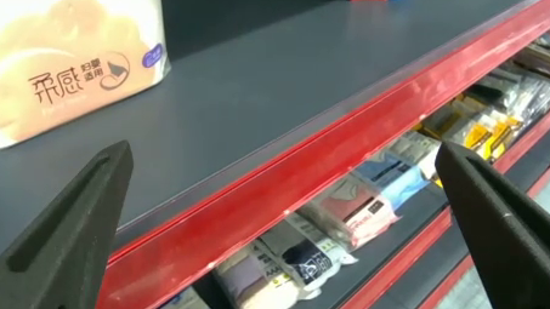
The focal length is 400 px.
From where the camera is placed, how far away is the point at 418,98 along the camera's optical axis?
13.47 inches

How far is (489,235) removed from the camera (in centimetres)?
9.9

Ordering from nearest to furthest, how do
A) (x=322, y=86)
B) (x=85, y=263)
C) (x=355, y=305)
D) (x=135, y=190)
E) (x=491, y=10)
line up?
(x=85, y=263) → (x=135, y=190) → (x=322, y=86) → (x=491, y=10) → (x=355, y=305)

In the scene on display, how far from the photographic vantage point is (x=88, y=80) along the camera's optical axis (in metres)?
0.263

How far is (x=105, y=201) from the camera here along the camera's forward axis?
0.334 ft

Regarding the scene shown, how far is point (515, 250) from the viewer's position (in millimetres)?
89

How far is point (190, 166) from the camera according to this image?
0.792ft

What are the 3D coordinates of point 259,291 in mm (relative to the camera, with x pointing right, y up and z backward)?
(-25, -214, -607)

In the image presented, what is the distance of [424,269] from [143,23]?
1092 millimetres

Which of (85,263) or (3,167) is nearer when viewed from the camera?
(85,263)

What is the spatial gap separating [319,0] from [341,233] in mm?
404

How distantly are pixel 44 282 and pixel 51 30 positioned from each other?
0.208m

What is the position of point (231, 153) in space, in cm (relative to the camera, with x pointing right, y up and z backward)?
(-2.8, 0.0, -25.0)

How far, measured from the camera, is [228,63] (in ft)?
1.103

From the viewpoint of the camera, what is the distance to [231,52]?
34.9 cm

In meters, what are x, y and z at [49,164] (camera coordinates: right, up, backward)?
(-0.142, -0.006, -0.241)

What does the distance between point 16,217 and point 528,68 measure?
1.302 metres

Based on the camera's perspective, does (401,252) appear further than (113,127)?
Yes

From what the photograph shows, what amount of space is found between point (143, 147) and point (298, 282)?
42.4cm

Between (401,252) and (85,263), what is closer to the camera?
(85,263)

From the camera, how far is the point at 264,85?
311mm

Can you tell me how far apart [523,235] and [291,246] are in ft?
1.853

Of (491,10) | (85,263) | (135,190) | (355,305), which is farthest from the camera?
(355,305)
